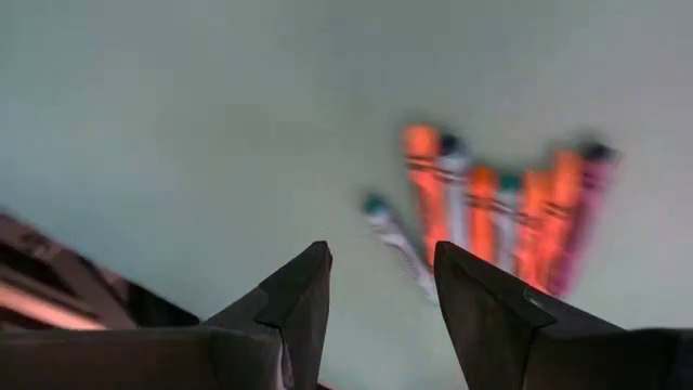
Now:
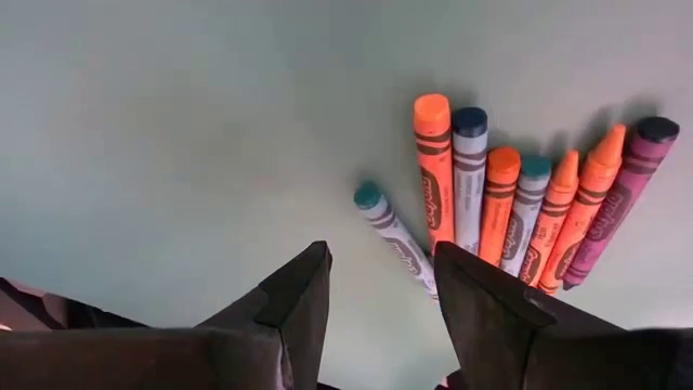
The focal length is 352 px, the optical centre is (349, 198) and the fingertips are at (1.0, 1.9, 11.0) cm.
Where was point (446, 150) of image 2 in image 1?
[435, 168]
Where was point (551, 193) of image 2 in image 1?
[524, 206]
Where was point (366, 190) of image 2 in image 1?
[370, 200]
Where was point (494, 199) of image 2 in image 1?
[477, 211]
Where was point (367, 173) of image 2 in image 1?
[372, 187]
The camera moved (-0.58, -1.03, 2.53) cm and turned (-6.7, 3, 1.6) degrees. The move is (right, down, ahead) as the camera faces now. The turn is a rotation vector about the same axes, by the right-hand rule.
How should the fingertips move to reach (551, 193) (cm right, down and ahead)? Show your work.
In image 1: (524, 206)
Lens distortion: small
Corrected for the turn = (524, 206) rotated by (6.7, -3, -1.6) degrees = (502, 160)
Parallax in x = 502 - 551 = -49 px
Pixels from centre = 502 - 349 = 153 px
Depth = (focal length * move right - pixels from centre * move ahead) / parallax = (352 * (-0.58) - 153 * 2.53) / (-49) = (-204.16 - 387.09) / (-49) = -591.25 / (-49) = 12.1 cm
Right of the camera = (x - centre x) * depth / focal length = (551 - 349) * 12.1 / 352 = 6.9 cm
Down from the camera = (y - centre y) * depth / focal length = (193 - 198) * 12.1 / 352 = -0.2 cm
From the fingertips = (right, down, depth) - fingertips = (6.9, -0.2, 12.1) - (1.0, 1.9, 11.0) = (5.9, -2.1, 1.1) cm
Between the fingers? no
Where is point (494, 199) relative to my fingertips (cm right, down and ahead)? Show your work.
In image 1: (477, 211)
Lens distortion: small
Corrected for the turn = (477, 211) rotated by (6.7, -3, -1.6) degrees = (457, 167)
Parallax in x = 457 - 494 = -37 px
Pixels from centre = 457 - 349 = 108 px
Depth = (focal length * move right - pixels from centre * move ahead) / parallax = (352 * (-0.58) - 108 * 2.53) / (-37) = (-204.16 - 273.24) / (-37) = -477.4 / (-37) = 12.9 cm
Right of the camera = (x - centre x) * depth / focal length = (494 - 349) * 12.9 / 352 = 5.3 cm
Down from the camera = (y - centre y) * depth / focal length = (199 - 198) * 12.9 / 352 = 0.0 cm
From the fingertips = (right, down, depth) - fingertips = (5.3, 0.0, 12.9) - (1.0, 1.9, 11.0) = (4.3, -1.9, 1.9) cm
Between the fingers? no
